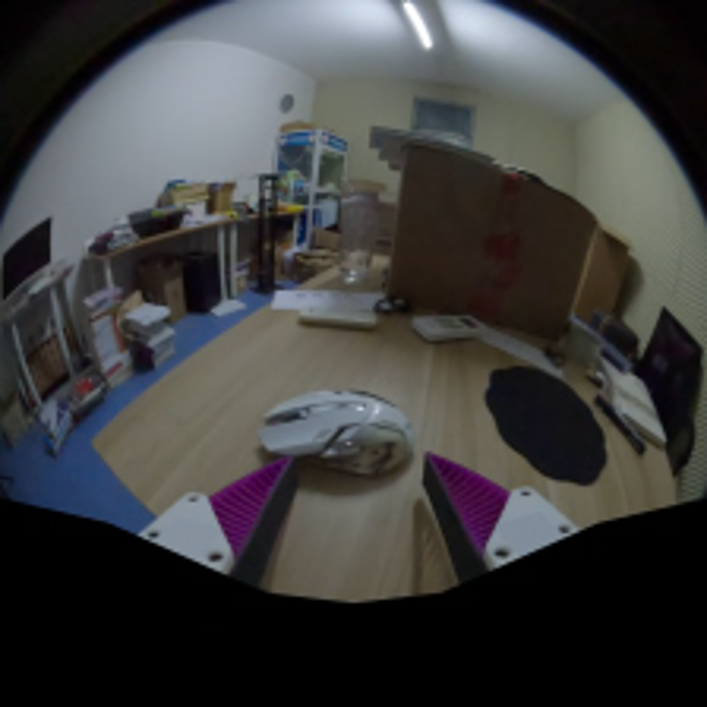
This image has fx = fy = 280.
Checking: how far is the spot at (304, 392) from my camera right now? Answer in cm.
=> 28.2 centimeters
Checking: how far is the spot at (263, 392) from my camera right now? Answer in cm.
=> 27.4 centimeters
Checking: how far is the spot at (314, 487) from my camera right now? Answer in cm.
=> 18.9 centimeters
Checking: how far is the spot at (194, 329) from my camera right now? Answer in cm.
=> 181.0 centimeters
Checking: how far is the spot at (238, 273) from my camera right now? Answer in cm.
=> 240.4 centimeters
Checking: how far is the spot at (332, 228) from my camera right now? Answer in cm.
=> 302.0 centimeters
